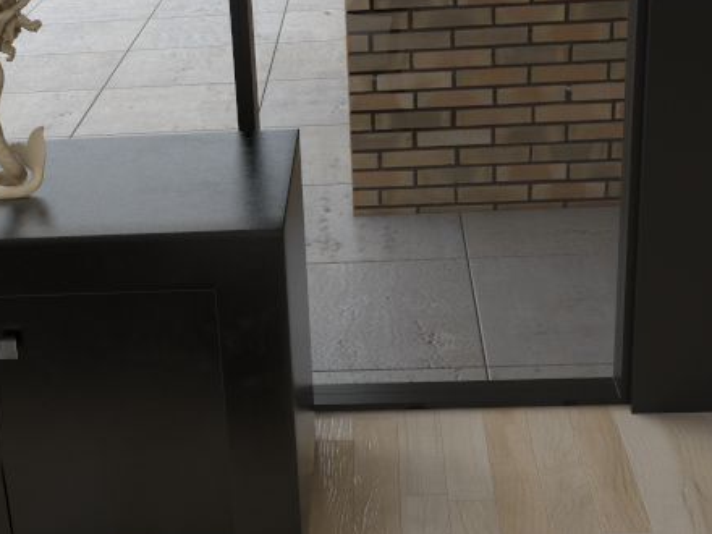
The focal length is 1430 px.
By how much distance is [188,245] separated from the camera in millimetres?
2494

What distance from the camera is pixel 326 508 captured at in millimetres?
3022

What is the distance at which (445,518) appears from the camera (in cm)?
297

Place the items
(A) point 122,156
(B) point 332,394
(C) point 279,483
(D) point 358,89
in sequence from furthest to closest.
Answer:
(B) point 332,394, (D) point 358,89, (A) point 122,156, (C) point 279,483

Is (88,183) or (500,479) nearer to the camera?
(88,183)

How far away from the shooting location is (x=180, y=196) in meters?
2.67

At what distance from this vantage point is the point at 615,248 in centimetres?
334

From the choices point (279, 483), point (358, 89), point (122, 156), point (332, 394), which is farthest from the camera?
point (332, 394)

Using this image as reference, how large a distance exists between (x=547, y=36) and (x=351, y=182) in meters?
0.53

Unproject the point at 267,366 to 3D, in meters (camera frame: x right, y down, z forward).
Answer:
(-0.16, 0.18, 2.58)

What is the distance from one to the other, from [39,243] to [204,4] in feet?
2.82

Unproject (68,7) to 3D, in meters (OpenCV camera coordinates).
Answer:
(-0.63, -0.57, 3.14)

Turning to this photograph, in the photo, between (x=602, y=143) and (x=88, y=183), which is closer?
(x=88, y=183)

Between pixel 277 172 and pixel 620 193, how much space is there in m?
0.90

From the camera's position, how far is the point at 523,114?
10.6 feet

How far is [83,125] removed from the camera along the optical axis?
10.6ft

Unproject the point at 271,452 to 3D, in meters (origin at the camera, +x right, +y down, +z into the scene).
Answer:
(-0.16, 0.35, 2.65)

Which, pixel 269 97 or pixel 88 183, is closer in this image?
pixel 88 183

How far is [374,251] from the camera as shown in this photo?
3.34m

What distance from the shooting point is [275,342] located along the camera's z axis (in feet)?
8.41

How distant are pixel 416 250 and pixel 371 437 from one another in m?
0.45

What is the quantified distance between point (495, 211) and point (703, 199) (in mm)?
450

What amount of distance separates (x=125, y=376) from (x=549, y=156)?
3.72 ft
